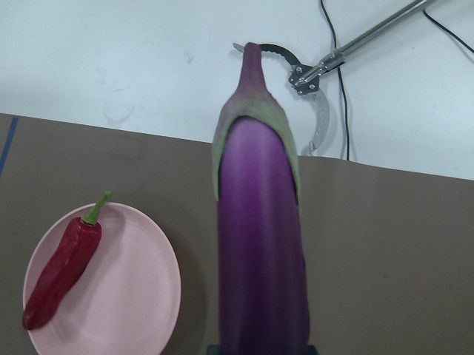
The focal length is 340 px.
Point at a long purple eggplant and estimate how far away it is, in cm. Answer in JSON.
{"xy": [264, 313], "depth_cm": 10.4}
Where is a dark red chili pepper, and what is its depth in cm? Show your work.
Pixel: (64, 268)
Opposite edges: (54, 253), (84, 269)
Size in the image = sqrt((84 - 54)^2 + (269 - 253)^2) = 34 px
Actual size: about 3.9 cm
Depth = focal length * actual size / size in the image = 340 * 3.9 / 34 = 39.0 cm
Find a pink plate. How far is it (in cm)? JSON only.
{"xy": [121, 308], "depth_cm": 40.5}
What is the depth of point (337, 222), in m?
0.373
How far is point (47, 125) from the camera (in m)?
0.499
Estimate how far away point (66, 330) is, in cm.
40.6
